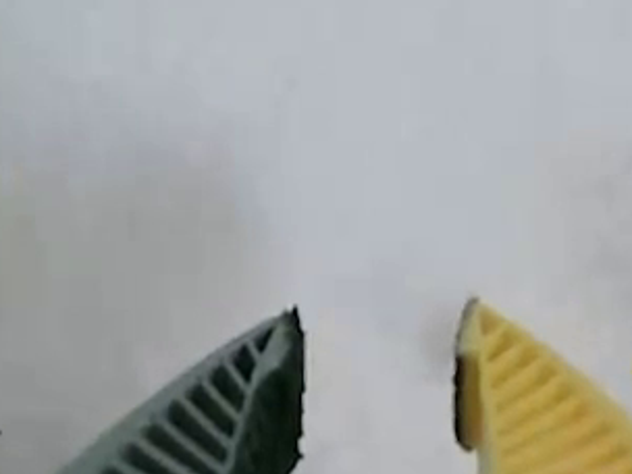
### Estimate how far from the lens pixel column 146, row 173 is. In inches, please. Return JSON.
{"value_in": 7.7}

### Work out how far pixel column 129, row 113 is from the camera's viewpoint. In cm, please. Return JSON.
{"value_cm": 19.8}

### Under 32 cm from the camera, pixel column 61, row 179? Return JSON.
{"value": true}

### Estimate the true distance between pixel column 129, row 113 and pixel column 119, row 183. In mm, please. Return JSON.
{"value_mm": 15}

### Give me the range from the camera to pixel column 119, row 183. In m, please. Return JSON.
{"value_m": 0.194}

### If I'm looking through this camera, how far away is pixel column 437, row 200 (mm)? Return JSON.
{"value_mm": 198}

